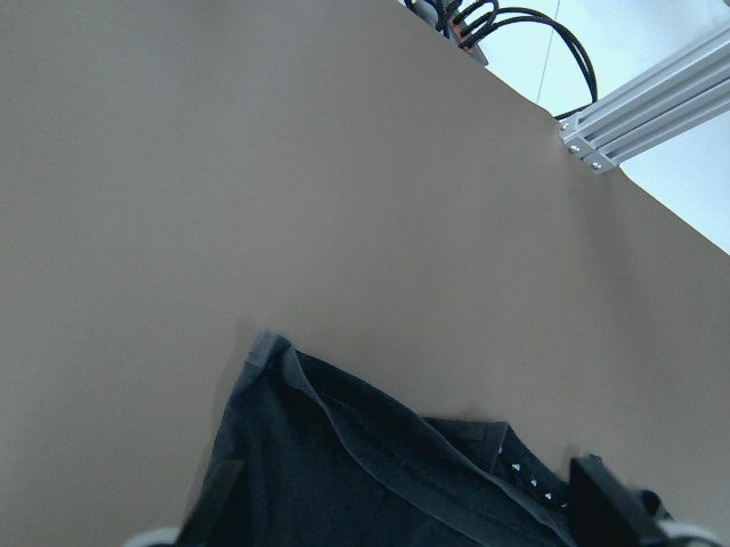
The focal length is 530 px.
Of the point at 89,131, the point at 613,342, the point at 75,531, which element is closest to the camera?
the point at 75,531

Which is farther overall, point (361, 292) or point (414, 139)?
point (414, 139)

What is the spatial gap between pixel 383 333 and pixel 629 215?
14.35 inches

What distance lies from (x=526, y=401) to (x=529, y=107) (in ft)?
1.004

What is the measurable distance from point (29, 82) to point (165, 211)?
0.352 feet

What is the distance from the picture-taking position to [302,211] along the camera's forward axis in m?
0.394

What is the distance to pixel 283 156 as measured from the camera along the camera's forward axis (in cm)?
39.9

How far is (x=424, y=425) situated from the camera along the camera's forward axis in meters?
0.381

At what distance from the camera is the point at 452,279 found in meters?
0.444

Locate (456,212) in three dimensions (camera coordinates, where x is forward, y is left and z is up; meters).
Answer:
(0.470, -0.081, 0.057)

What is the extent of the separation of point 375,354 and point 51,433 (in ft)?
0.674

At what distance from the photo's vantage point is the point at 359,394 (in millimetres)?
366

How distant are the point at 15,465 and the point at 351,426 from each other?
19.2cm

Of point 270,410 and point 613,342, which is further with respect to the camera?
point 613,342

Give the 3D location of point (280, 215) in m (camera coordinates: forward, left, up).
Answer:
(0.383, 0.062, 0.044)

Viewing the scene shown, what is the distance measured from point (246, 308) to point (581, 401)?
0.317 metres

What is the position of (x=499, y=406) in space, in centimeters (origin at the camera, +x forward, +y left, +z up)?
(43.2, -10.9, -10.6)

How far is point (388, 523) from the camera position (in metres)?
0.359

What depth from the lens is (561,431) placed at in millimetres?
460

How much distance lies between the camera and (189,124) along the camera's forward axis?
365 mm

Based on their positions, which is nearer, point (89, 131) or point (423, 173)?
point (89, 131)

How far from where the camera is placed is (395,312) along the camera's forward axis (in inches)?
15.98

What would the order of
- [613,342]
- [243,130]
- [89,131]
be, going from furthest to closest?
[613,342] > [243,130] > [89,131]
